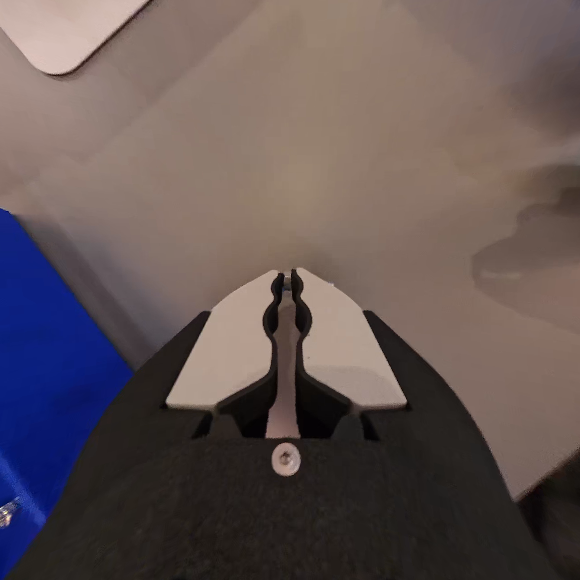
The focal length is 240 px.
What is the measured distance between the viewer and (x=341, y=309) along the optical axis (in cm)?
9.6

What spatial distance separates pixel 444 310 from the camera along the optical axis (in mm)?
185

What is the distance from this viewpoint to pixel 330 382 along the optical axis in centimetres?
6.8

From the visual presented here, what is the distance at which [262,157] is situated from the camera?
19.7 centimetres

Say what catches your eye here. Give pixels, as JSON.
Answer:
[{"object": "small silver bolt", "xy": [287, 280]}]

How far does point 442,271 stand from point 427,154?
3.60 inches

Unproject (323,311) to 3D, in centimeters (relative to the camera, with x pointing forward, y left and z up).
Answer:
(9.5, -1.3, -0.8)

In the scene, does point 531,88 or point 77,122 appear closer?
point 531,88

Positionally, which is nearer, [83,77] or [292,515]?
[292,515]

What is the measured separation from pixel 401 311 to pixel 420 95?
16.9 centimetres

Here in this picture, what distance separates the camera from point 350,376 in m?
0.070

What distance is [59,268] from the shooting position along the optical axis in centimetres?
20.6

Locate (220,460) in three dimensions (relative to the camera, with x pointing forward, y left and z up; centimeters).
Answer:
(4.9, 1.4, -3.4)

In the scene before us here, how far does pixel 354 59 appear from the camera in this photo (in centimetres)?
19.4

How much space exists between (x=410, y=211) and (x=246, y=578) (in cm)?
21.0

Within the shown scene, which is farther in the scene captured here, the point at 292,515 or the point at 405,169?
the point at 405,169

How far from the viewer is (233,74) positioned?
7.86 inches

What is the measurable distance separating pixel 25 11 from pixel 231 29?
0.178m
